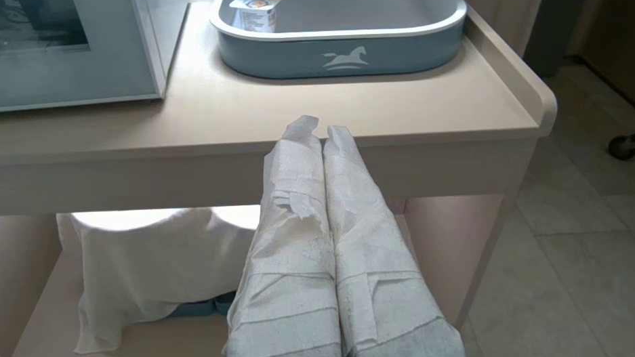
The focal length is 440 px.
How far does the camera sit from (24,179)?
47.2 centimetres

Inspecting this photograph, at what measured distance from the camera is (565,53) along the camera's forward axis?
2.387 metres

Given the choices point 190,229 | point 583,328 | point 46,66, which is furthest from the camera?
point 583,328

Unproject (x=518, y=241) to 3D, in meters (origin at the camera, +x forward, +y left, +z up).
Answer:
(1.502, -0.659, -0.209)

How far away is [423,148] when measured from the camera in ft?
1.595

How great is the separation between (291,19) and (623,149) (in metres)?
1.652

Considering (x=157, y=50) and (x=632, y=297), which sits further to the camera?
(x=632, y=297)

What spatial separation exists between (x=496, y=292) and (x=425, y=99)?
103.4 cm

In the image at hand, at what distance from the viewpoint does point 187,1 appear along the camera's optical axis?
2.351 ft

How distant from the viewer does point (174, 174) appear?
0.484 m

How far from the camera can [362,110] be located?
19.85 inches

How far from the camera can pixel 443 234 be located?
785mm

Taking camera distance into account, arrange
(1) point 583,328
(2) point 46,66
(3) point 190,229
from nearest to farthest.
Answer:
(2) point 46,66 < (3) point 190,229 < (1) point 583,328

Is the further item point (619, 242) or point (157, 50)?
point (619, 242)

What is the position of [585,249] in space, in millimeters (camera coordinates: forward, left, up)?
(1498, -871, -233)

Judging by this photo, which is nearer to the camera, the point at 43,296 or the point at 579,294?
the point at 43,296

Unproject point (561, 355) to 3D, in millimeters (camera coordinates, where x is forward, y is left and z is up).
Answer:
(1241, -660, -484)

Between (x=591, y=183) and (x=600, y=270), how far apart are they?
400mm

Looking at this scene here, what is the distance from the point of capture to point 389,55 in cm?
55.1

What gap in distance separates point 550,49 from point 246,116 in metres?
2.226

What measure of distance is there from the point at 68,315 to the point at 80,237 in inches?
9.06

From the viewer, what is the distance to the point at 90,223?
28.03 inches

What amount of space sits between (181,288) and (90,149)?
0.401 meters
